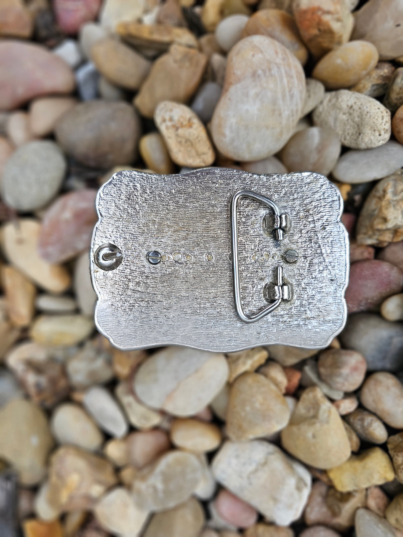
1. the pebble @ (256, 110) broader than 0.01 m
(yes/no)
yes
2. In the real world, how wide is the pink pebble @ (235, 510) in m?
It's about 0.011 m across.
3. The pink pebble @ (235, 510), length end to end in m?
around 0.020 m
4. How far does the metal belt loop bar extend at its longest in m?
0.046 m, roughly.
